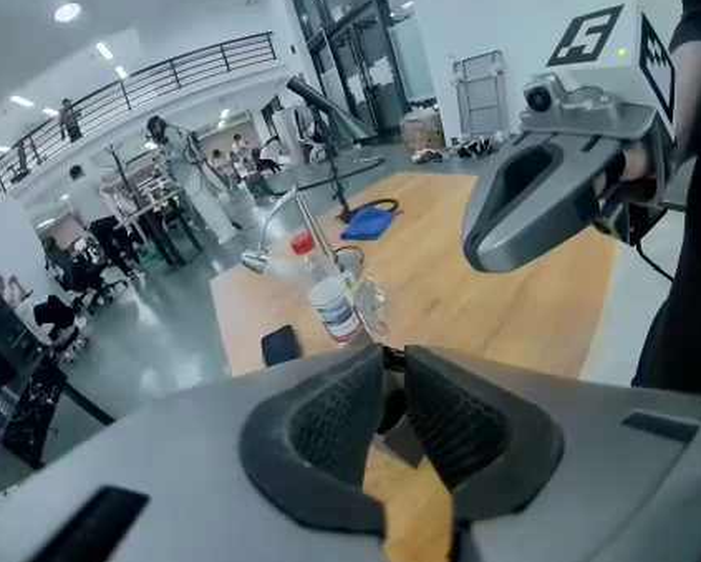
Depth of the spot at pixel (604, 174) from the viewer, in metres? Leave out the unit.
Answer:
0.083
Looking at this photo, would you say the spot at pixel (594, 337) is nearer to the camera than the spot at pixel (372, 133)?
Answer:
yep
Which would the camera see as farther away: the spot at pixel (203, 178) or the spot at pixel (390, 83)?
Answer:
spot at pixel (390, 83)
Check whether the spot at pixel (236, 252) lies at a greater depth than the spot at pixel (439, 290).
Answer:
yep
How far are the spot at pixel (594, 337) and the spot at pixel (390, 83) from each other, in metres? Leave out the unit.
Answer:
4.493
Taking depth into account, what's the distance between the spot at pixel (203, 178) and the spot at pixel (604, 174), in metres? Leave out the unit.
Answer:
3.133
